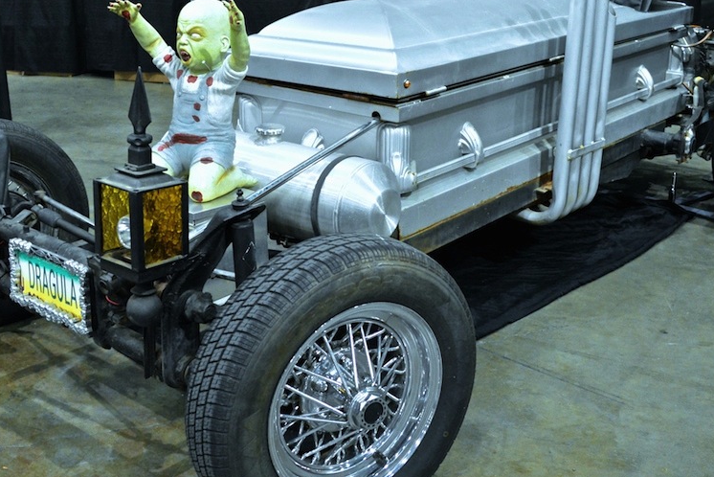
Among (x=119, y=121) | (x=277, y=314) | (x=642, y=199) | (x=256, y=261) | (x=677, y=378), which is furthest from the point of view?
(x=119, y=121)

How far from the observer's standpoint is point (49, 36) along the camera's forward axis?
8.87 m

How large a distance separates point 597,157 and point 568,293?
24.0 inches

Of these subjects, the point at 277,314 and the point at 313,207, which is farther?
the point at 313,207

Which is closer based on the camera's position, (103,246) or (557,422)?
(103,246)

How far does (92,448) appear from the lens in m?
3.11

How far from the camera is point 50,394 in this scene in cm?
343

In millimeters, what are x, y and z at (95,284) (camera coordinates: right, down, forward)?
(-697, 123, 2721)

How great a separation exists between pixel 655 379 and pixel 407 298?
4.42 ft

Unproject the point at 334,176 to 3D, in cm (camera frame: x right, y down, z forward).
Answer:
(-7, -20, 329)

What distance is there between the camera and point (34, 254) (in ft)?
9.51

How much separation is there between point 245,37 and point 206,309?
90 centimetres

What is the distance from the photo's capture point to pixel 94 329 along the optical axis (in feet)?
9.08

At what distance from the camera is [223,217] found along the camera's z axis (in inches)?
106

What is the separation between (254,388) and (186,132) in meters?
1.15

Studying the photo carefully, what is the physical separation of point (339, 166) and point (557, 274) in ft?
4.93

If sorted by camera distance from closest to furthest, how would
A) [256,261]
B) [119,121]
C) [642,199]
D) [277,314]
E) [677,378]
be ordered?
[277,314], [256,261], [677,378], [642,199], [119,121]

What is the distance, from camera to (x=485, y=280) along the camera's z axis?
14.3 ft

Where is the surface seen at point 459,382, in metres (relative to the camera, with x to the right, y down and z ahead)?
(0.28, 0.39, 2.79)

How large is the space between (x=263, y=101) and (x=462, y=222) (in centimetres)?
90

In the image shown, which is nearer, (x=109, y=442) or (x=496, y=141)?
(x=109, y=442)

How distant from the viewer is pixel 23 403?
11.0 feet

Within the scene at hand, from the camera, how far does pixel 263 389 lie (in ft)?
7.84
